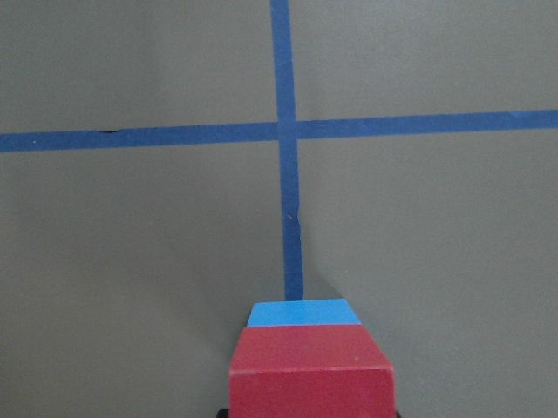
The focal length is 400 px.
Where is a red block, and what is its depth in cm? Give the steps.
Pixel: (307, 370)
Opposite edges: (229, 371), (392, 371)
Size in pixels = 392 − 229 = 163 px
Physical size ≈ 5.1 cm
Depth = focal length × physical size ÷ size in pixels = 400 × 5.1 ÷ 163 = 12.5 cm
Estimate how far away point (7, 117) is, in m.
0.220
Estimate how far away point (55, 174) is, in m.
0.221
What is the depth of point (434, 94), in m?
0.220
